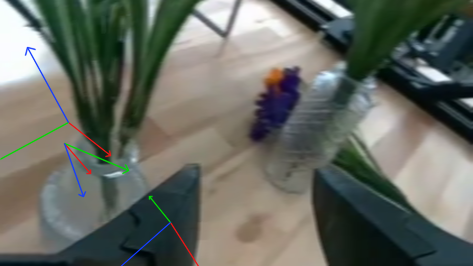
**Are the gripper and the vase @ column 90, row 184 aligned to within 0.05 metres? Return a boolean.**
False

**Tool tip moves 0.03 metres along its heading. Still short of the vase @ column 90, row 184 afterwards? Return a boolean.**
True

